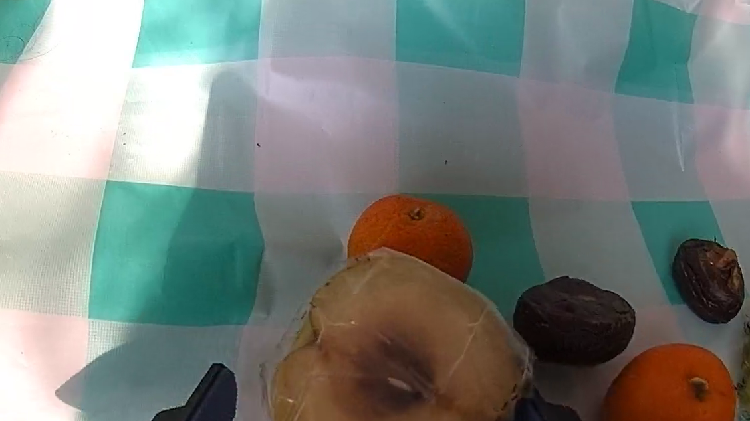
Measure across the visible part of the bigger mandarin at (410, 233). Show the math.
Real size ≈ 3.9 cm
Edges: (356, 222), (472, 246)
Apparent size = √((472 - 356)² + (246 - 222)²) = 118 px
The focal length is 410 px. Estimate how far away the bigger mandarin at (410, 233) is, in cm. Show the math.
Depth = focal length × real size / apparent size = 410 × 3.9 / 118 = 13.6 cm
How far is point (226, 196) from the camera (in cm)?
14.3
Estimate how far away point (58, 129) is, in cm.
11.4
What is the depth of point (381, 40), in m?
0.150
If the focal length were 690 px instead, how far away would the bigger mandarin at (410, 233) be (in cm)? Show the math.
Depth = focal length × real size / apparent size = 690 × 3.9 / 118 = 22.8 cm
